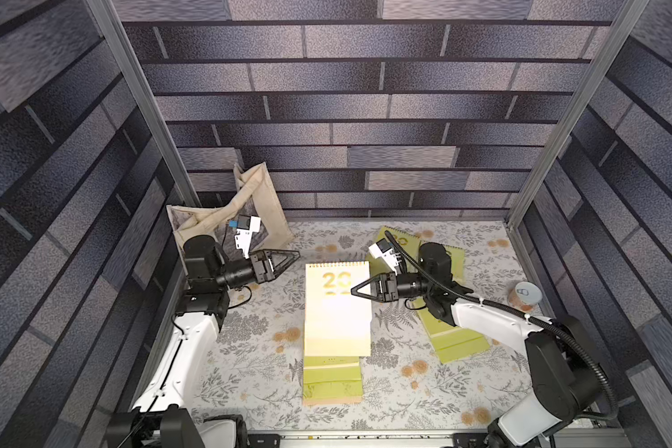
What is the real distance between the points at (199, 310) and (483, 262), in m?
0.913
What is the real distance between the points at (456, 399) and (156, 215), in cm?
99.5
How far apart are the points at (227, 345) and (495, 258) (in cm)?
91.4
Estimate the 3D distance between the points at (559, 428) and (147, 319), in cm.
100.9
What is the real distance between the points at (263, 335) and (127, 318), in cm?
35.4
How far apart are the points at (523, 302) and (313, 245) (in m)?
0.687
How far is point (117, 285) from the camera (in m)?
0.808
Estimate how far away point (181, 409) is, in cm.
41.4
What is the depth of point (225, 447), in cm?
61.3
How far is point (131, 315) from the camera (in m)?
0.867
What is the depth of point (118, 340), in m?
0.816
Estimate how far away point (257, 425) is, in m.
0.799
